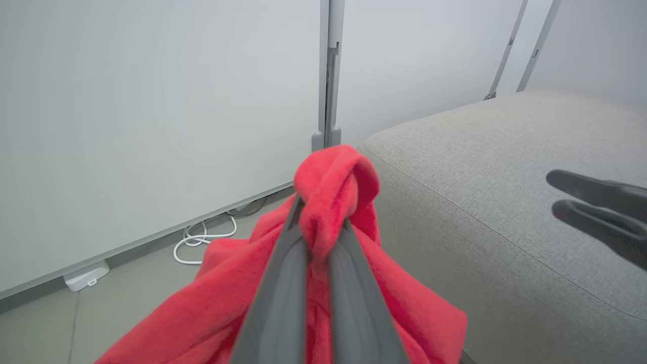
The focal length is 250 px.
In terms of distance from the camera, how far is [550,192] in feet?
1.18

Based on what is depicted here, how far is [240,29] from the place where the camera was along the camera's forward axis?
1.779ft

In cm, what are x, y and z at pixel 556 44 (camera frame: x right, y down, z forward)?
(100.6, -56.0, 102.1)

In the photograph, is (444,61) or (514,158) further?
(444,61)

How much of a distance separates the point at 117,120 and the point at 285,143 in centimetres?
40.9

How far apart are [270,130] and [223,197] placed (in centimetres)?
24.3

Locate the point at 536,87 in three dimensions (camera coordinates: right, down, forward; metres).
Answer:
(1.008, -0.411, 1.144)

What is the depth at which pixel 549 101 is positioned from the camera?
74.2 centimetres

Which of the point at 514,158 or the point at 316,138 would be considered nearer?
the point at 514,158

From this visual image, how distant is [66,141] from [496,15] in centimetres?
147.1

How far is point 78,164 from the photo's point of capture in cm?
48.6

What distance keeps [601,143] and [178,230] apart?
1.09 metres

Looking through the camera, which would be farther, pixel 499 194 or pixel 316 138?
pixel 316 138

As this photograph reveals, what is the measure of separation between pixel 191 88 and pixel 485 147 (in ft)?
2.04

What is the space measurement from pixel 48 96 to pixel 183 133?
23.4 centimetres

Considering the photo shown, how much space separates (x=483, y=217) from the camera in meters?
0.35

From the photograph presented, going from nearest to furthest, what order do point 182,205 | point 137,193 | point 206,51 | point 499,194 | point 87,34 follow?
point 499,194, point 87,34, point 206,51, point 137,193, point 182,205

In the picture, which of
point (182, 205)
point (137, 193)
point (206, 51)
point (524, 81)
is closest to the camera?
point (206, 51)

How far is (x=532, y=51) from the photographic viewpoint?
1110mm

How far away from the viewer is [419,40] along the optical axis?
2.786 feet

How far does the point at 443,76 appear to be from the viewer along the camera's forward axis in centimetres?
102.5

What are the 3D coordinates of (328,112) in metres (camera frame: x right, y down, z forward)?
(0.016, -0.196, 0.801)

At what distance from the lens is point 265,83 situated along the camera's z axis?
633 millimetres
